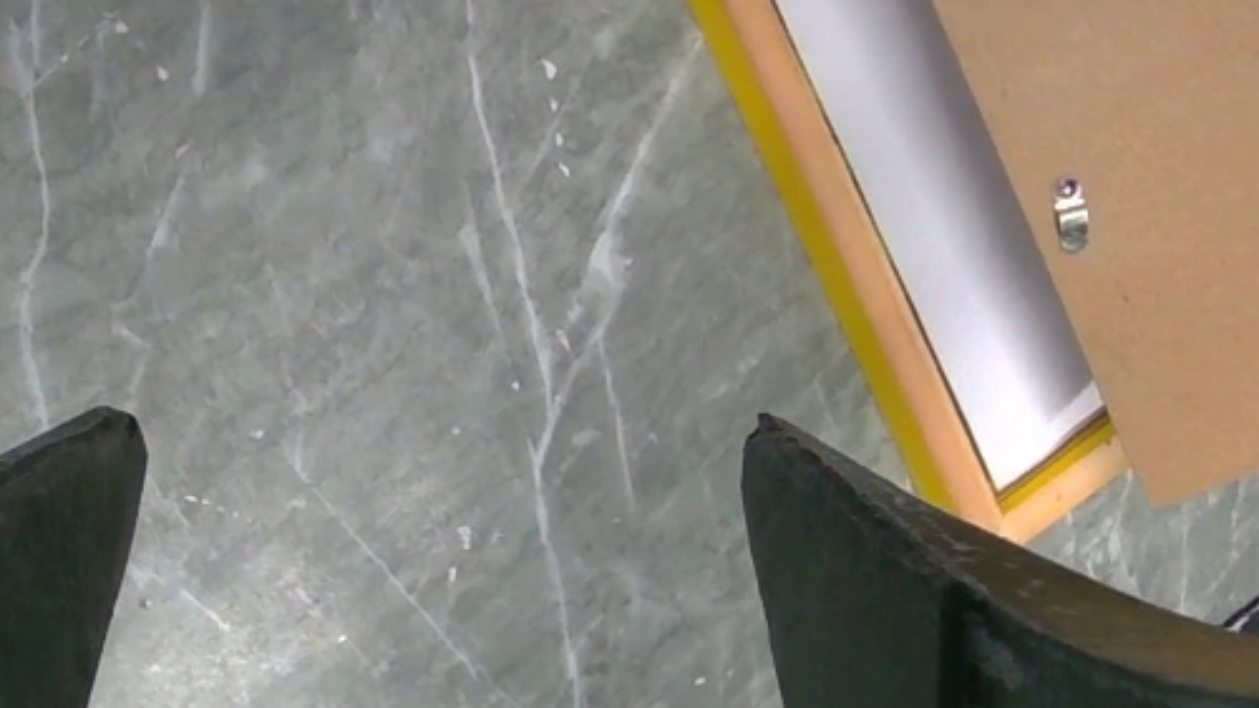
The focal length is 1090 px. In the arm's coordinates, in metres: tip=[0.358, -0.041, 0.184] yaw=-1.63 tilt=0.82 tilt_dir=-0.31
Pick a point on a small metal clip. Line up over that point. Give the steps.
Small metal clip: pixel (1073, 215)
Where the gripper would land: (311, 304)
Offset right in the picture: about 0.211 m
Offset up in the picture: about 0.028 m
Picture right, in the arm's axes = (cos(yaw), sin(yaw)) = (cos(-1.63), sin(-1.63)) = (-0.059, -0.998)
Picture up, in the arm's axes = (-sin(yaw), cos(yaw)) = (0.998, -0.059)
Move = offset right * picture right + offset up * picture up = 0.211 * (-0.059, -0.998) + 0.028 * (0.998, -0.059) = (0.015, -0.212) m
Goal = tip + move = (0.358, -0.041) + (0.015, -0.212) = (0.373, -0.253) m
Distance to move = sqrt(0.015^2 + (-0.212)^2) = 0.213 m
Already lined up (within 0.02 m)? 0.213 >= 0.02, so no
